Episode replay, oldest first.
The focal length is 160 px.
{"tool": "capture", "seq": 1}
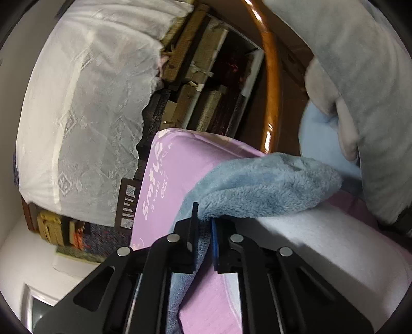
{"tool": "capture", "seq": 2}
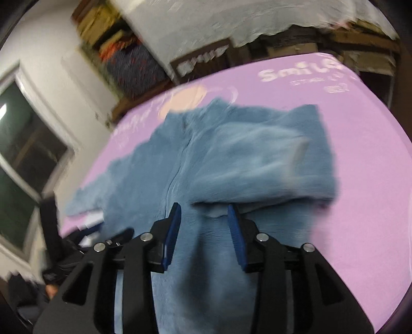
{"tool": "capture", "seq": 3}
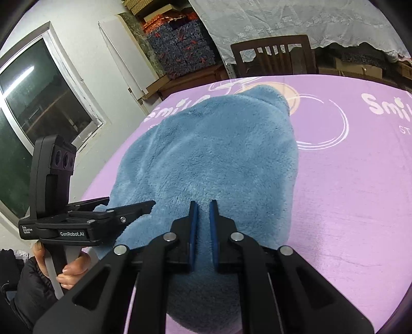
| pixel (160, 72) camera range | 118.9 centimeters |
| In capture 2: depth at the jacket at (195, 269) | 13.2 centimeters |
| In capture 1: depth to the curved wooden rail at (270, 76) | 25.8 centimeters |
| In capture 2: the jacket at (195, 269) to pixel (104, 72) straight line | 169.6 centimeters |
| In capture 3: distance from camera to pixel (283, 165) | 11.1 centimeters |
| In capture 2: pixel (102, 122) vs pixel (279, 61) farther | pixel (102, 122) |
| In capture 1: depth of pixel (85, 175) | 87.2 centimeters |
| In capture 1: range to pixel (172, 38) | 75.5 centimeters |
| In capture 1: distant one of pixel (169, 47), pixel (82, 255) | pixel (82, 255) |
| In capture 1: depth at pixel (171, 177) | 29.6 centimeters |
